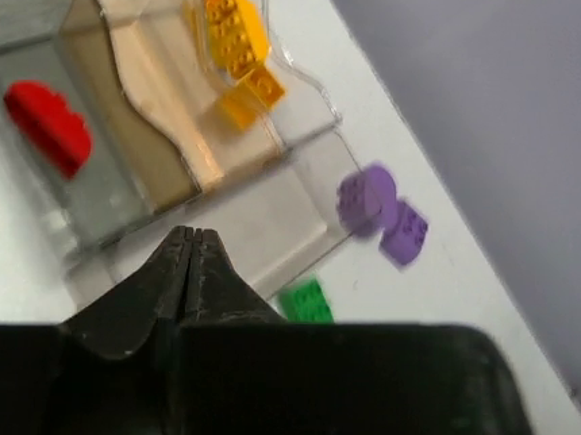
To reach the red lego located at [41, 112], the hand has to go left.
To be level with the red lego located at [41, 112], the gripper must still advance 5.9 in.
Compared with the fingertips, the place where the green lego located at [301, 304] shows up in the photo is lower.
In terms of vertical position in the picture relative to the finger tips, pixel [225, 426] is further down.
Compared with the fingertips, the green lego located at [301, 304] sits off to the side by 2.8 in to the right.
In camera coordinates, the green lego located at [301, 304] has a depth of 15.3 in.
